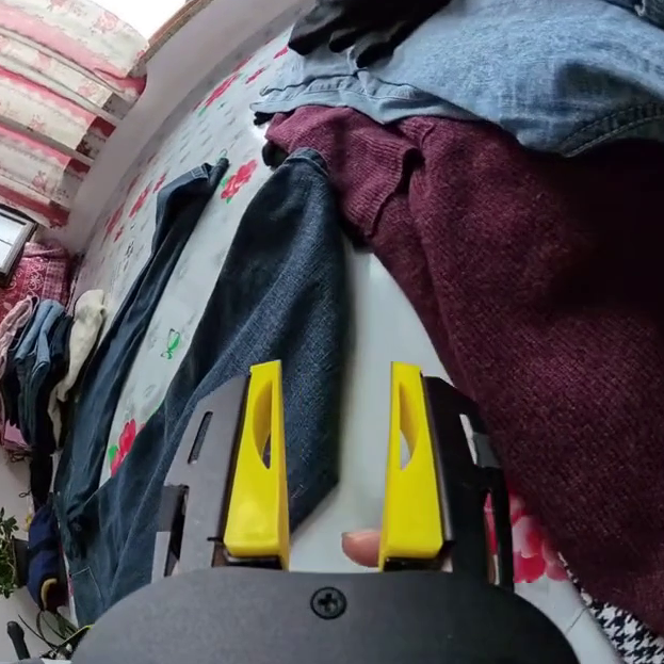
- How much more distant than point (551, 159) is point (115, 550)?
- Roughly 221mm.
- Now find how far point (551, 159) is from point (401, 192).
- Roughly 131mm.
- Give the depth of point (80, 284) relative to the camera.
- Roughly 1359mm.
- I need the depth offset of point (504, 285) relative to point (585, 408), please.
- Roughly 48mm.
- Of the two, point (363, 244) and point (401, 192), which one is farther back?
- Point (363, 244).
